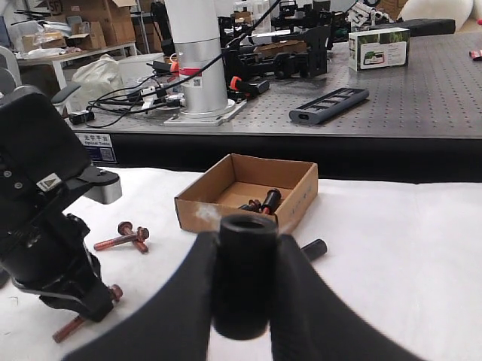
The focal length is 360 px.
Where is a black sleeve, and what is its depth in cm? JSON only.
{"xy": [245, 289], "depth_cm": 10.4}
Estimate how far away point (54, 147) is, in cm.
29.4
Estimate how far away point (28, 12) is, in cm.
375.0
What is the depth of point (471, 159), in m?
0.553
